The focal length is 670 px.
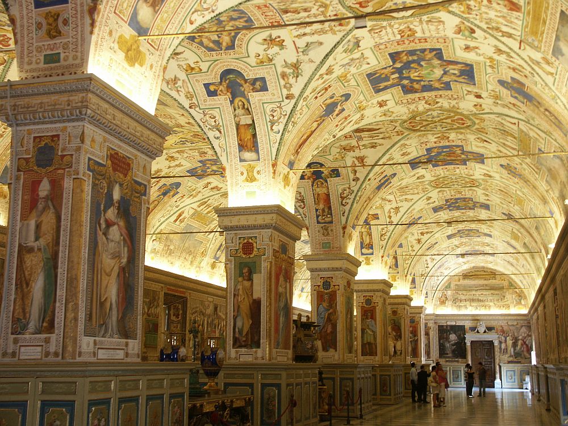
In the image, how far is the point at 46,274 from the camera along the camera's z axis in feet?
26.2

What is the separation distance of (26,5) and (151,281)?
1720 cm

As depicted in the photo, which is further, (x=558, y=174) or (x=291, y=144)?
(x=558, y=174)

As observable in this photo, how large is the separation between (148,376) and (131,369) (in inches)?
18.0

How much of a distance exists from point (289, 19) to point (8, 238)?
6772mm

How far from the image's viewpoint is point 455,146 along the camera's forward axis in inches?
840

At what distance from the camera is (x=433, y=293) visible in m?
46.6

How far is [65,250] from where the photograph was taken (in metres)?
7.99

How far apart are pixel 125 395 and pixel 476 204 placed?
23.6 meters

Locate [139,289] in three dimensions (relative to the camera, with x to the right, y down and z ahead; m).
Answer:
(-1.97, 1.04, 9.09)

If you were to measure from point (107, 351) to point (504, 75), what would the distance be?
10702 mm

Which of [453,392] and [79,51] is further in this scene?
[453,392]

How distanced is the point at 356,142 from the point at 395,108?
2.45m

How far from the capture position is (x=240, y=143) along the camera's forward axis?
50.0 feet

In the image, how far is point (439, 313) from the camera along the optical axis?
4688 cm

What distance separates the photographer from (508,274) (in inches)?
1603

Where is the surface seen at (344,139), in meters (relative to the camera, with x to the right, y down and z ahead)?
(1.76, -2.14, 19.39)

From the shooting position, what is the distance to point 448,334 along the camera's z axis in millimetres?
45812

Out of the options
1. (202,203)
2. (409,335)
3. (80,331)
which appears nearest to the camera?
(80,331)

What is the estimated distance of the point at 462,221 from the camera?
84.9ft

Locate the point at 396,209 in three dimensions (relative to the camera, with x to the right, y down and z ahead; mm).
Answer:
(4548, -150, 27062)

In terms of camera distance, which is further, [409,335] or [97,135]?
[409,335]

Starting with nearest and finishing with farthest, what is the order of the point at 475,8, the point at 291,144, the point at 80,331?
the point at 80,331 < the point at 475,8 < the point at 291,144
